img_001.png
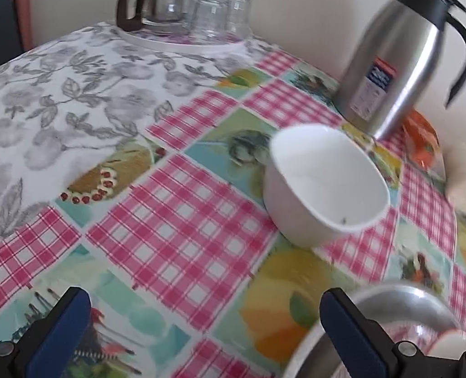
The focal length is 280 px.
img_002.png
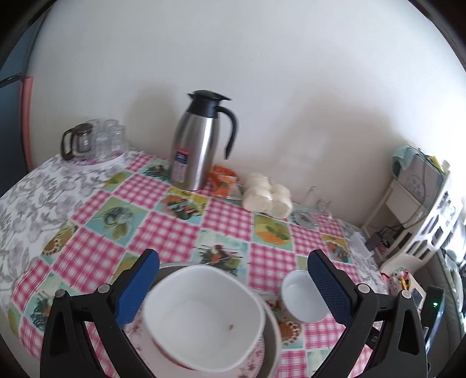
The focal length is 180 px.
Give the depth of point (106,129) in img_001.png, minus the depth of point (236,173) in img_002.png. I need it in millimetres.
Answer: -366 mm
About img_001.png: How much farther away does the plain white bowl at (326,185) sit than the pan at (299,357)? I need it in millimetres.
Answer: 157 mm
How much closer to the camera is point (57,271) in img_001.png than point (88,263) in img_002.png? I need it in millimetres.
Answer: 59 mm
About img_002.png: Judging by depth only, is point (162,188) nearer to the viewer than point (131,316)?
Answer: no
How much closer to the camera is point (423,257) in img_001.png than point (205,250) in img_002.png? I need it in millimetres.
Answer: 80 mm
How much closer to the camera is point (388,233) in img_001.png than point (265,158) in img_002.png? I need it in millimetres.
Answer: 320 mm
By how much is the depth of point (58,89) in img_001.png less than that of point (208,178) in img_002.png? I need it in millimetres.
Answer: 239 mm
